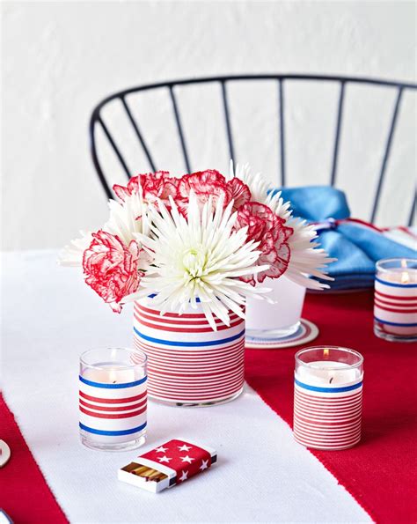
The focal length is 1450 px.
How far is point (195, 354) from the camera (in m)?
1.26
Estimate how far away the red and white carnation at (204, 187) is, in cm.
124.1
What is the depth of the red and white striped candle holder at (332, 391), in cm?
118.5
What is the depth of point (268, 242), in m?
1.25
